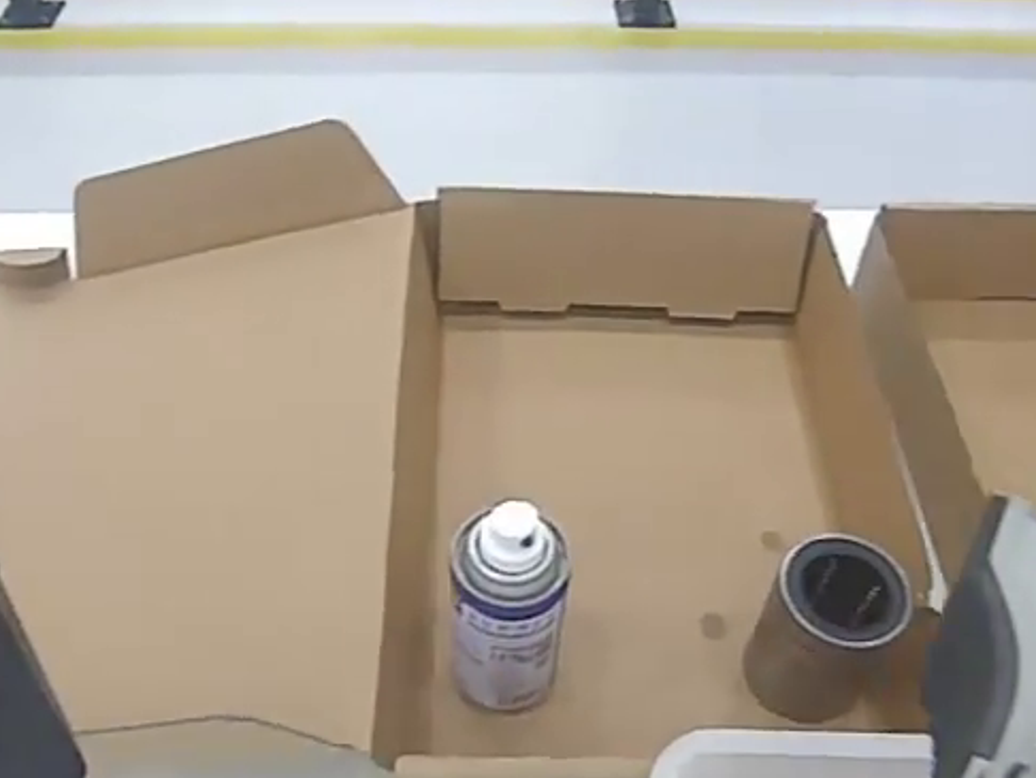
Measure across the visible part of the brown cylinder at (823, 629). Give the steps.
True span ≈ 4.5 cm
Opposite edges: (769, 602), (881, 658)
Apparent span = sqrt((881 - 769)^2 + (658 - 602)^2) = 125 px
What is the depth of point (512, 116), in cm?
215.4
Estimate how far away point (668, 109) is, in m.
2.165
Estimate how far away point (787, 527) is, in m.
0.493
